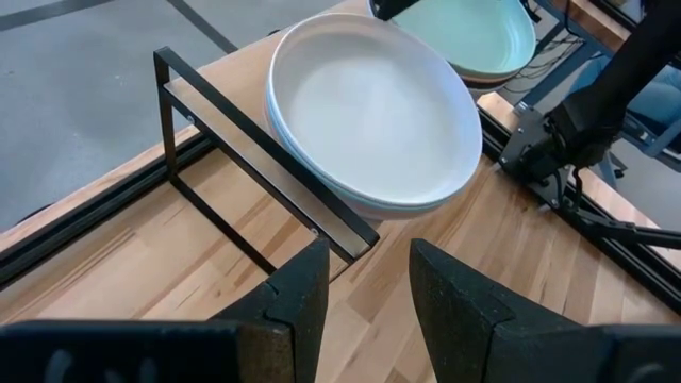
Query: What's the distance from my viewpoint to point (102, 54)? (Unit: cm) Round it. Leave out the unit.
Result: 143
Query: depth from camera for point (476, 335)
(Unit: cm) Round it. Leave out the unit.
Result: 7
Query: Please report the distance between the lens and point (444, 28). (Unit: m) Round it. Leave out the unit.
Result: 0.38
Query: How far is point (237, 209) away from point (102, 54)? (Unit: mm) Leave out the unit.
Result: 1486
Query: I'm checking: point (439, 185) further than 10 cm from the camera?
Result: yep
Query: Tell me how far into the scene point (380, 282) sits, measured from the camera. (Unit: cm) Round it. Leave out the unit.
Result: 42
